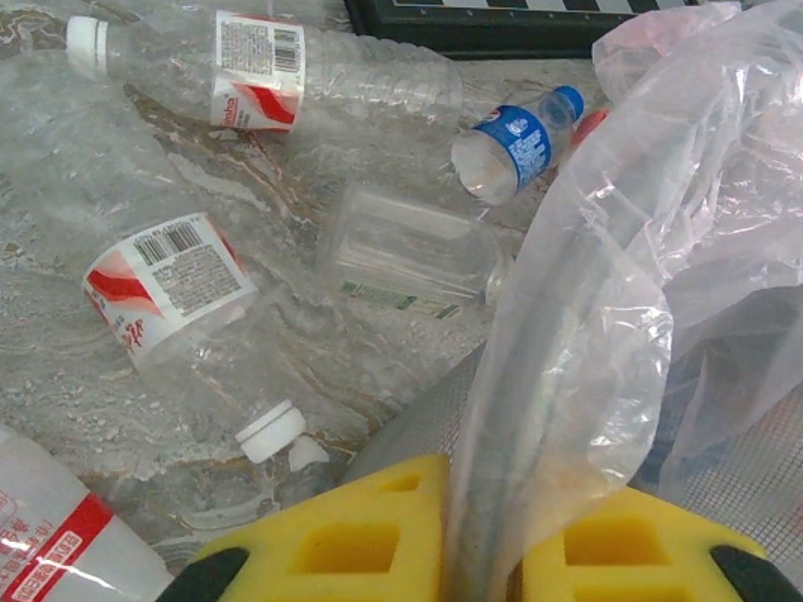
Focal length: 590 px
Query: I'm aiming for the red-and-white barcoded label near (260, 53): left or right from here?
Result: Left
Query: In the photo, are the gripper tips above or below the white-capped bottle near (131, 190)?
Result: Below
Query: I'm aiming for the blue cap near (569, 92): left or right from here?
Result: Right
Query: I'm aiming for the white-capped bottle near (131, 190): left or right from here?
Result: Left
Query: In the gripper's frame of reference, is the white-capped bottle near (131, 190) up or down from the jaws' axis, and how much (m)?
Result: Down by 0.034 metres
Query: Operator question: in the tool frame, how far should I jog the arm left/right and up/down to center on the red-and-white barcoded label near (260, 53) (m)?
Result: Left by 0.122 metres and up by 0.037 metres
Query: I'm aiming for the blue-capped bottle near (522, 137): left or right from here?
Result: Right
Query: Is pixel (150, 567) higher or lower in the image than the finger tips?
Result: Lower
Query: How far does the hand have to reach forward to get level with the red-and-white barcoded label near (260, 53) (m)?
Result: 0.282 metres
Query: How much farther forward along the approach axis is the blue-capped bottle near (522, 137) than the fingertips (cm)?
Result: 32.7 centimetres
